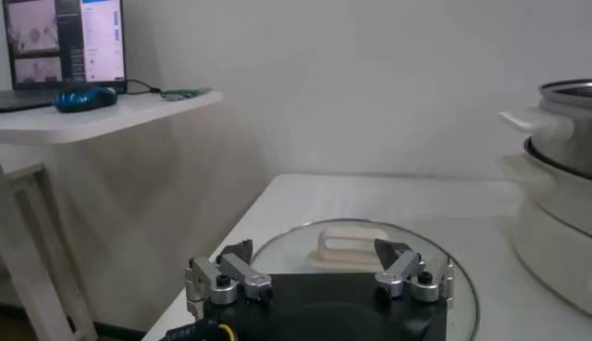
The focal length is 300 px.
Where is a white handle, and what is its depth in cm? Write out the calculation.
Position in the image: (533, 120)
Opposite edges: (504, 112), (572, 134)
Span in pixels = √((572 − 504)² + (134 − 112)²) = 71 px
Real span ≈ 7.6 cm
Distance = focal length × real span ÷ span in pixels = 300 × 7.6 ÷ 71 = 32.1 cm
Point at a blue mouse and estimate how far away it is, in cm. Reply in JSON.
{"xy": [85, 97], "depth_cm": 43.1}
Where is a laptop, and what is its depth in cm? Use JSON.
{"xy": [65, 33], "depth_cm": 71.6}
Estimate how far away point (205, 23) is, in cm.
69.4
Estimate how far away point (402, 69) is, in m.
0.624
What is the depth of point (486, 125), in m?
0.621
